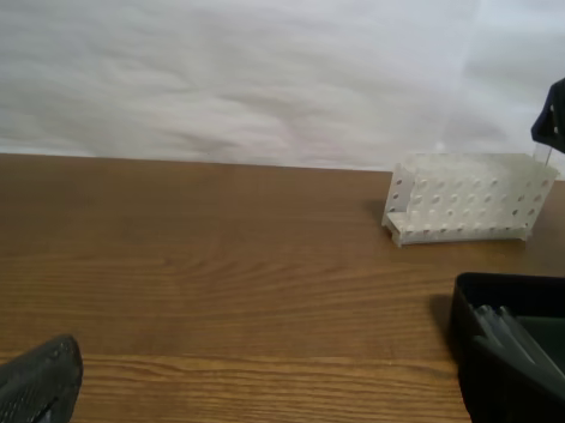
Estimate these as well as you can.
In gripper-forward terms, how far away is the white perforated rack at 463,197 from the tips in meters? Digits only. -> 0.340
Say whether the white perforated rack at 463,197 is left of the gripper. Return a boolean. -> False
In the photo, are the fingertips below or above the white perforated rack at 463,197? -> Below
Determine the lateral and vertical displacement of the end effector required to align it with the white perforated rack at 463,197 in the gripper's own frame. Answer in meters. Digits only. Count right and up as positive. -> (0.213, -0.100)
